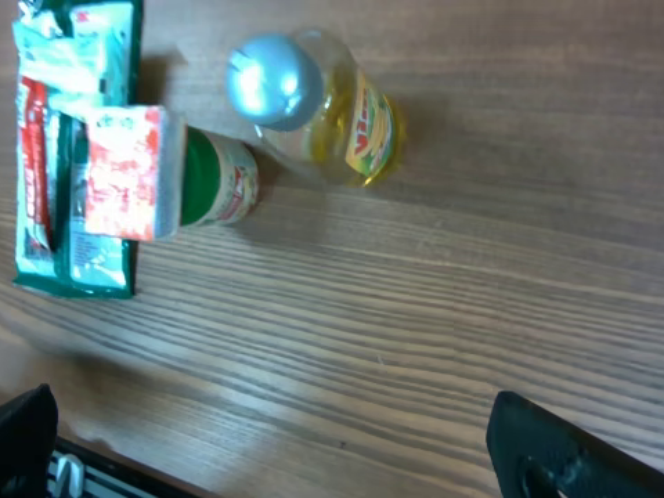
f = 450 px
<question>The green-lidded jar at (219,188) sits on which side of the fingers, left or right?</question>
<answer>Left, no doubt.</answer>
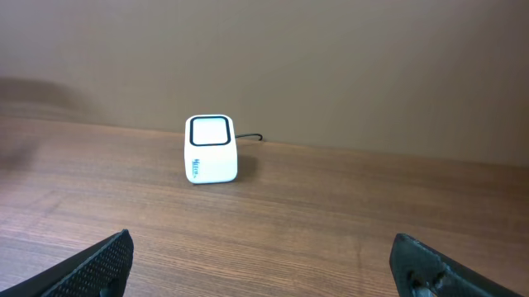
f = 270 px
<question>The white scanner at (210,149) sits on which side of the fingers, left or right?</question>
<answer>Left, no doubt.</answer>
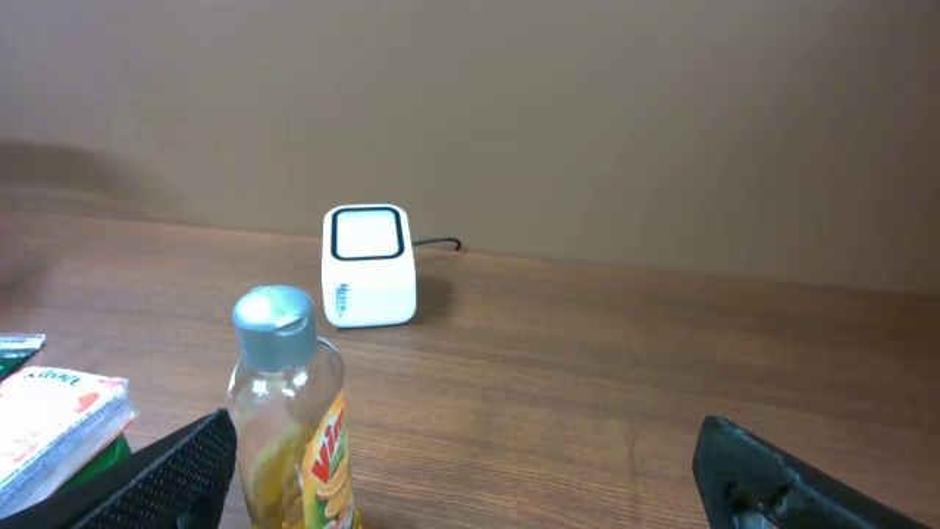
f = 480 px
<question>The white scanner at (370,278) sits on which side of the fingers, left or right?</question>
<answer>Left, no doubt.</answer>
